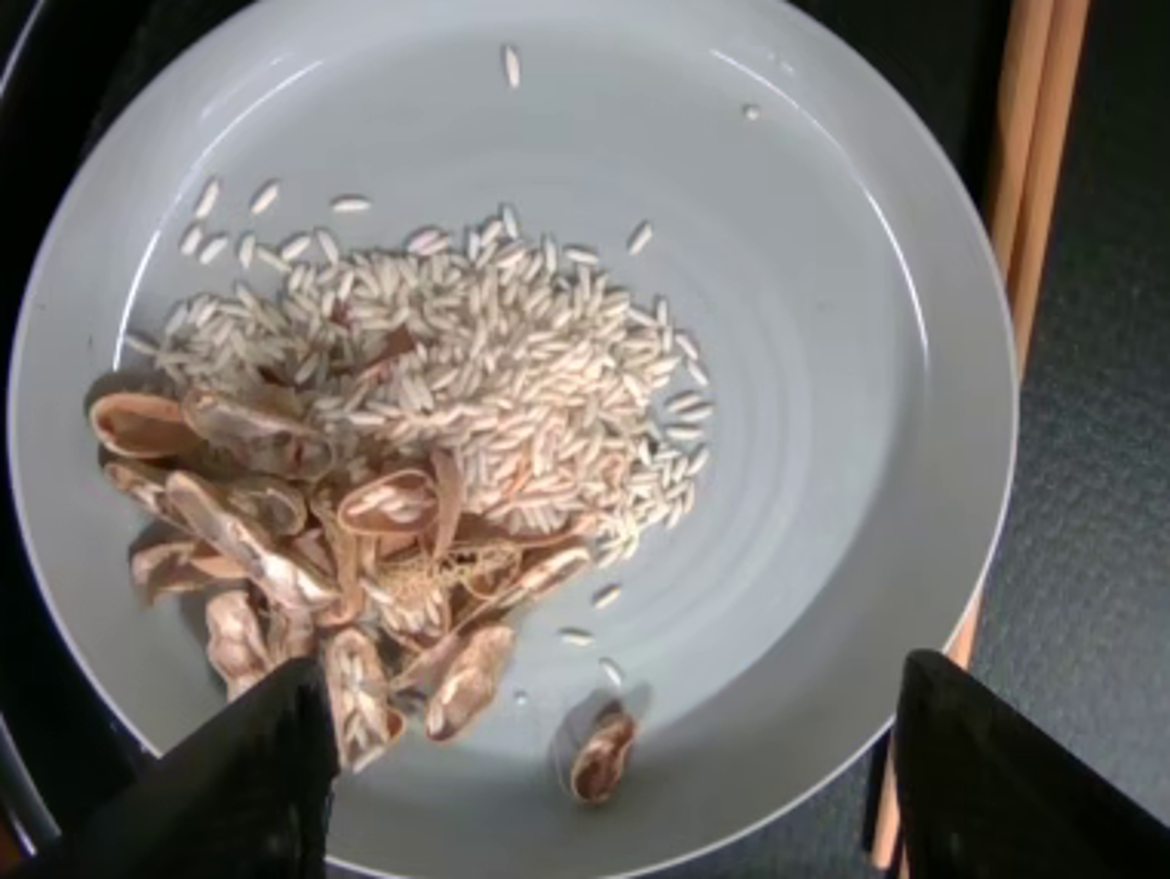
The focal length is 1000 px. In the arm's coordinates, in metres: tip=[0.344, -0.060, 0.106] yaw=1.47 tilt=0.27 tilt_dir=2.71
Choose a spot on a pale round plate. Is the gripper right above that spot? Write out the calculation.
Pale round plate: pixel (806, 262)
Spot straight below the gripper: (572, 429)
Error right in the image ~ 0.047 m
Error up in the image ~ 0.031 m
Image right, in the arm's axes = (cos(yaw), sin(yaw)) = (cos(1.47), sin(1.47)) = (0.101, 0.995)
Image up, in the arm's axes = (-sin(yaw), cos(yaw)) = (-0.995, 0.101)
Move = error right * image right + error up * image up = 0.047 * (0.101, 0.995) + 0.031 * (-0.995, 0.101) = (-0.026, 0.050) m
Goal = tip + move = (0.344, -0.060) + (-0.026, 0.050) = (0.318, -0.010) m
Distance to move = sqrt((-0.026)**2 + 0.050**2) = 0.056 m
Lined up (within 0.02 m)? 0.056 >= 0.02, so no
